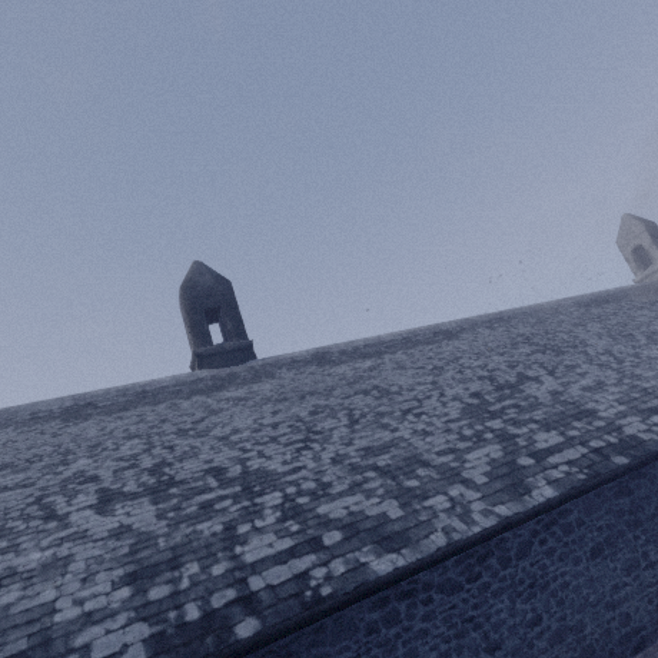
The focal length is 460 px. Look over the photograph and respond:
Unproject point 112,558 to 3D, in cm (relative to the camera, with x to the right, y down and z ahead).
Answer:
(-341, 366, 708)

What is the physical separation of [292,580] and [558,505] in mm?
4987

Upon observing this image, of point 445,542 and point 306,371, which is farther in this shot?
point 306,371

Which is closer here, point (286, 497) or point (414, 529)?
point (414, 529)

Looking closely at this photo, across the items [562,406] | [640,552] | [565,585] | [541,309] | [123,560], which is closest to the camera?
[123,560]

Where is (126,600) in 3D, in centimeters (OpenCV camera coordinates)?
(-288, 390, 635)

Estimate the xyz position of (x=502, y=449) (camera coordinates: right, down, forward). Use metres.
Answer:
(3.76, 2.66, 9.55)

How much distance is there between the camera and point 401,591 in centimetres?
667

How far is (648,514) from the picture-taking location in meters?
8.71

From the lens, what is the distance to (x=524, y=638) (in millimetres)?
6885

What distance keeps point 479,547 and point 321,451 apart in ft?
12.6

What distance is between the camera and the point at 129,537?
7518mm

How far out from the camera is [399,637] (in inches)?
251

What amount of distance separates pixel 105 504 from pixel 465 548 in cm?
650

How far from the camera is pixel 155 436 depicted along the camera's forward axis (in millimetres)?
10738

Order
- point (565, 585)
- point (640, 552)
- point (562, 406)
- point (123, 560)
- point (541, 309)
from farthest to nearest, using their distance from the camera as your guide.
point (541, 309)
point (562, 406)
point (640, 552)
point (565, 585)
point (123, 560)

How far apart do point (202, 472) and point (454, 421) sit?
232 inches

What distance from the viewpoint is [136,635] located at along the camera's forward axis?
5826mm

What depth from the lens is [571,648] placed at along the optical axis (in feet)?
23.1

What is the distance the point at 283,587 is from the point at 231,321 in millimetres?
9846

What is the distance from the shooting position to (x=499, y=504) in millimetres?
7931

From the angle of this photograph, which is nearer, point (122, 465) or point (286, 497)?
point (286, 497)

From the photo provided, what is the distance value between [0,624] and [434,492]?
22.6ft
